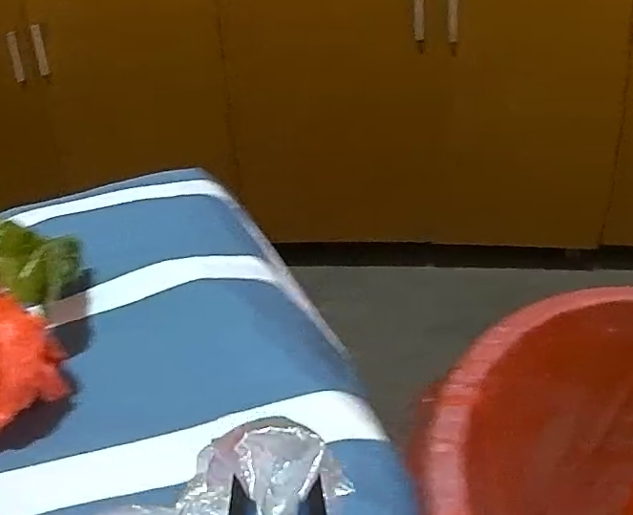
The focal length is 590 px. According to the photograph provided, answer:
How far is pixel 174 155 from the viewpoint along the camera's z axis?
44.35 inches

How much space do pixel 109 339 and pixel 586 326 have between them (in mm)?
265

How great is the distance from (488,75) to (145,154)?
0.669 m

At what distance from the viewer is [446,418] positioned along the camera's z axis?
0.240 metres

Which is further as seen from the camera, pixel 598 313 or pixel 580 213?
pixel 580 213

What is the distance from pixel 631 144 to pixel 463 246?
441 mm

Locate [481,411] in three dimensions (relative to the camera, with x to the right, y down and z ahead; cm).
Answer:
(7.7, 6.9, 25.6)

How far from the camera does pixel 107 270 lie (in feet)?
1.151

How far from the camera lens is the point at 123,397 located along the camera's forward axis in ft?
0.849

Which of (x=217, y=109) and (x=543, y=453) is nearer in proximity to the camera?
(x=543, y=453)

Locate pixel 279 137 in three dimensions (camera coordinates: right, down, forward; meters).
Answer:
(-0.068, -0.229, 1.096)

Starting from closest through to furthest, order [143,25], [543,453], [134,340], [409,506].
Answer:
[409,506] → [134,340] → [543,453] → [143,25]

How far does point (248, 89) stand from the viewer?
1050mm

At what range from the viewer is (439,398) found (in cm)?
25.2

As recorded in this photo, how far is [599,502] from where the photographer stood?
36.5 cm

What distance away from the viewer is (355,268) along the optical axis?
1.248 meters

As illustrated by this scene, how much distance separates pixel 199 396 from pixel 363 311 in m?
0.881
